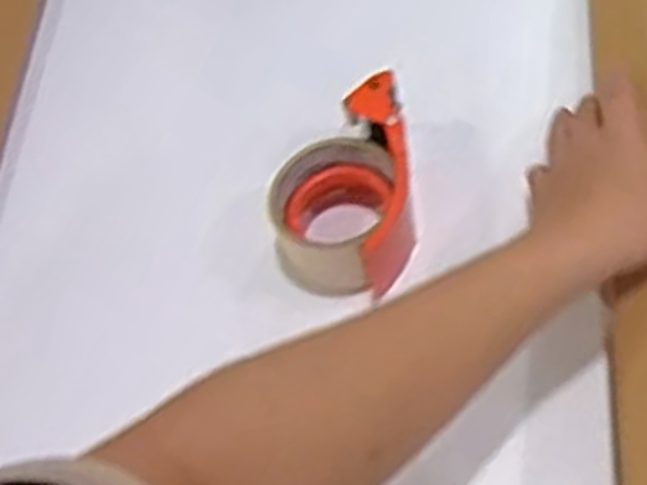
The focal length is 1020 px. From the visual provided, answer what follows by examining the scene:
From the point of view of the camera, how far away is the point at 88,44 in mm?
791

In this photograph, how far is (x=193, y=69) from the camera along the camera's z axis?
77.4 cm

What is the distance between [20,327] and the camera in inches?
26.26

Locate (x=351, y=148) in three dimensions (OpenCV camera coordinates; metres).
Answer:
(0.018, -0.061, 0.656)

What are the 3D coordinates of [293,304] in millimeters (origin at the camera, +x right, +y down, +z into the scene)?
(-19, 40, 672)

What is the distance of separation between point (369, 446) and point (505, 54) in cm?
40.3

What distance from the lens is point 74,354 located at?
654 millimetres

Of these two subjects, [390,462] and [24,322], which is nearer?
[390,462]

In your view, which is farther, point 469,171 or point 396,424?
point 469,171

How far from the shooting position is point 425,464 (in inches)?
23.04

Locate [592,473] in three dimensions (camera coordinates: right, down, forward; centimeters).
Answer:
(15.0, 12.9, 57.2)

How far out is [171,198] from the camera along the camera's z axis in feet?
2.358

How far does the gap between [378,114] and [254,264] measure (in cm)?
13.0

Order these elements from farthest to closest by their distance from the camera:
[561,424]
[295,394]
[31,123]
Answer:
1. [31,123]
2. [561,424]
3. [295,394]

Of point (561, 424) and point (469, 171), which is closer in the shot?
point (561, 424)

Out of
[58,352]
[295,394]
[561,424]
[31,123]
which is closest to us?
[295,394]

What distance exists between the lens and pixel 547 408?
0.590 metres

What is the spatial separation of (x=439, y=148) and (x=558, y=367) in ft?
0.631

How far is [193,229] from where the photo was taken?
70.5cm

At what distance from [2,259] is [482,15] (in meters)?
0.395

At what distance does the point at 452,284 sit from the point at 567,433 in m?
0.146

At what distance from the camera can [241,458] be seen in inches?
16.77

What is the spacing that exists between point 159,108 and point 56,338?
7.57 inches
